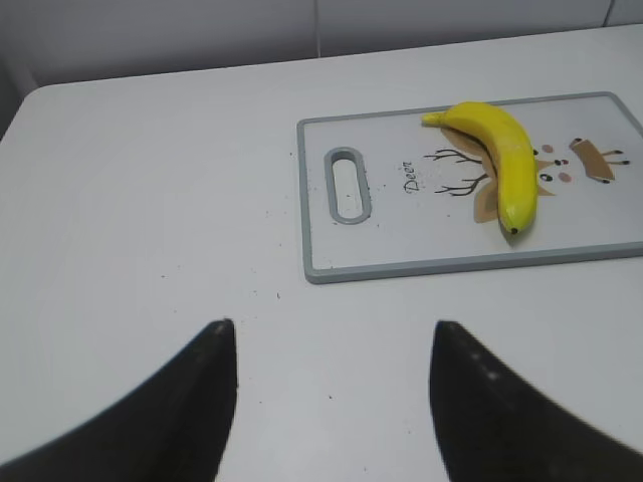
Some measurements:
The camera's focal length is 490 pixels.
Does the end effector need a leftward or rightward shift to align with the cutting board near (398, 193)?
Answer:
right
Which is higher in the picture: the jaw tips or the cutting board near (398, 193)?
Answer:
the cutting board near (398, 193)
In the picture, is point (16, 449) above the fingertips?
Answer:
no
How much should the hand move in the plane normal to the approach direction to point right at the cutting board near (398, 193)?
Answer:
right: 6.9 centimetres and down: 6.8 centimetres
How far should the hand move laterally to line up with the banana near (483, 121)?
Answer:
right: 15.7 centimetres
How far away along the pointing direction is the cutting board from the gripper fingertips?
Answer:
36.0 centimetres
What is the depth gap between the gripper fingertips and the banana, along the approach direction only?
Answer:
40.5 centimetres
